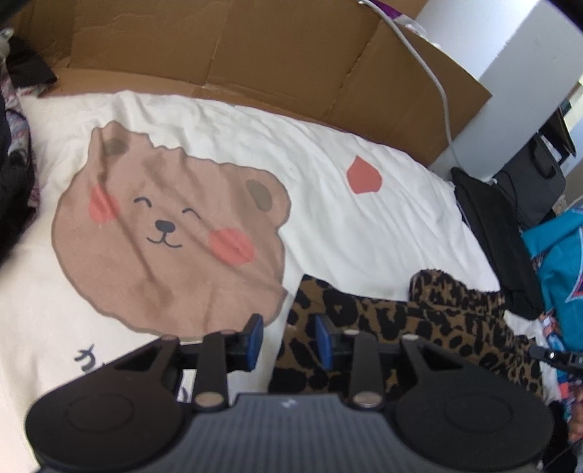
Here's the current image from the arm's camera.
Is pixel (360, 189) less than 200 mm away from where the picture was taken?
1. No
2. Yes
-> 1
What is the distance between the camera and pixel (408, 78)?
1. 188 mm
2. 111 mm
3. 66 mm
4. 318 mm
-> 4
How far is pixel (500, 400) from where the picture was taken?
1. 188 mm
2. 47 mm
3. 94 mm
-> 2
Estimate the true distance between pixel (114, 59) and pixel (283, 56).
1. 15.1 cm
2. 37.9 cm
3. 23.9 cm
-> 3
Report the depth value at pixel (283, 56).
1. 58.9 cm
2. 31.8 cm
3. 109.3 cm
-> 2
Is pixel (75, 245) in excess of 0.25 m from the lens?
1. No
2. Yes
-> 1
